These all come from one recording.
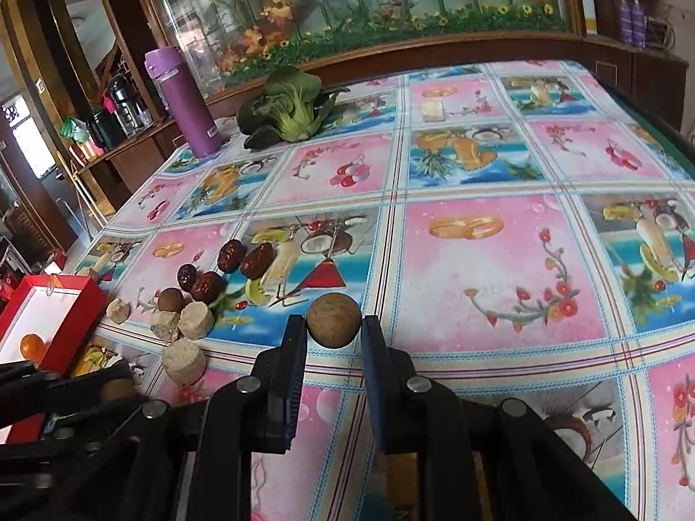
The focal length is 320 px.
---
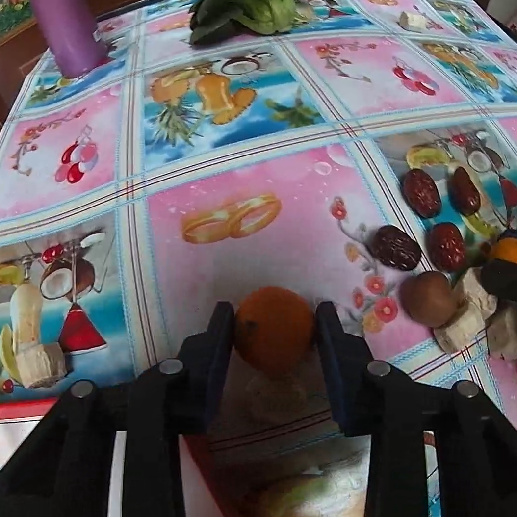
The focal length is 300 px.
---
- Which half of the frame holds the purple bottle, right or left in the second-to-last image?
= left
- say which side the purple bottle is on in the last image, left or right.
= left
